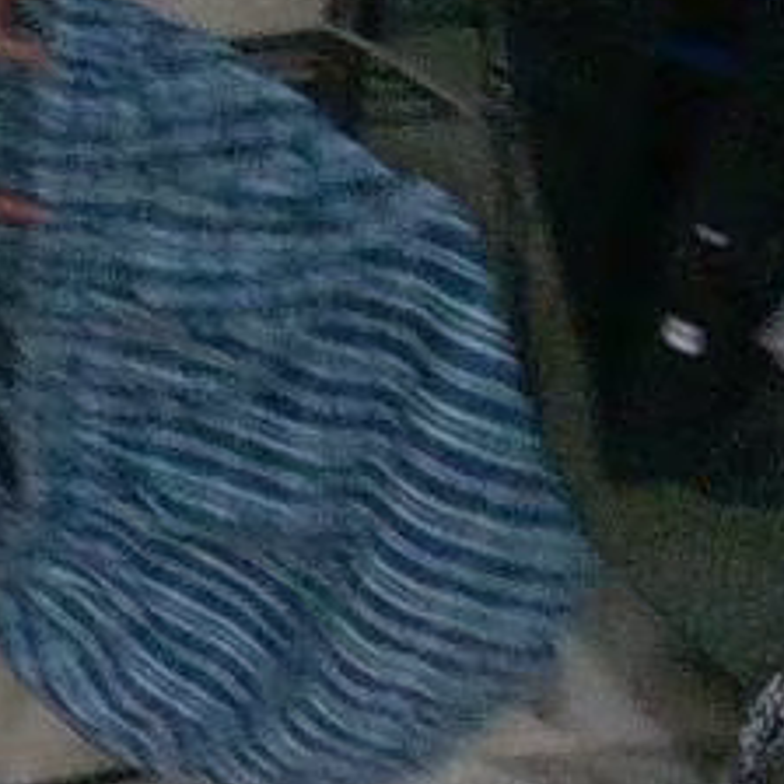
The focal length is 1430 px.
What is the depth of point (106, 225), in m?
0.57
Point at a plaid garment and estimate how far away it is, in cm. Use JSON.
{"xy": [218, 407], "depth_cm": 59.5}
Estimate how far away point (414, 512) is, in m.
0.57
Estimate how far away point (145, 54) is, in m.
0.55
